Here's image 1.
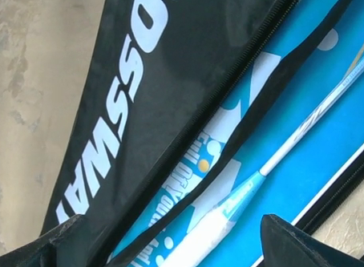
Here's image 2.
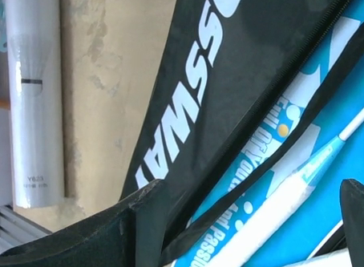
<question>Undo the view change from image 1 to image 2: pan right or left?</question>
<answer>right</answer>
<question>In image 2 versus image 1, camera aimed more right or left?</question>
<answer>left</answer>
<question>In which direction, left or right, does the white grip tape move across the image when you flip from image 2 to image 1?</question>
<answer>left</answer>
